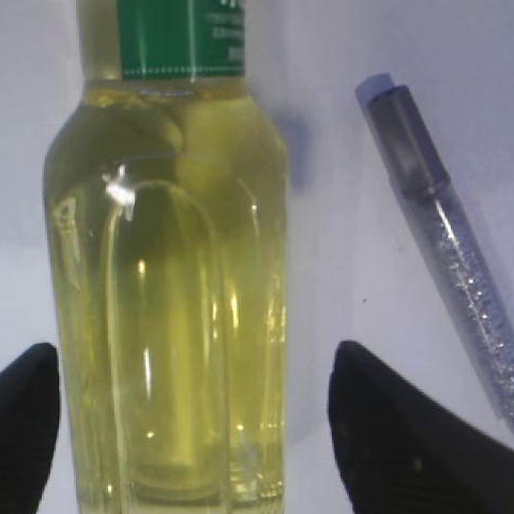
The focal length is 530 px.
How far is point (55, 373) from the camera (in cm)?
11.6
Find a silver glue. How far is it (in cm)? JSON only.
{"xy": [457, 252], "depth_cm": 16.5}
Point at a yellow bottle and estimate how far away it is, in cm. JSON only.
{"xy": [168, 322], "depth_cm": 12.7}
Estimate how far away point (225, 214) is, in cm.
12.0
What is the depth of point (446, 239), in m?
0.164
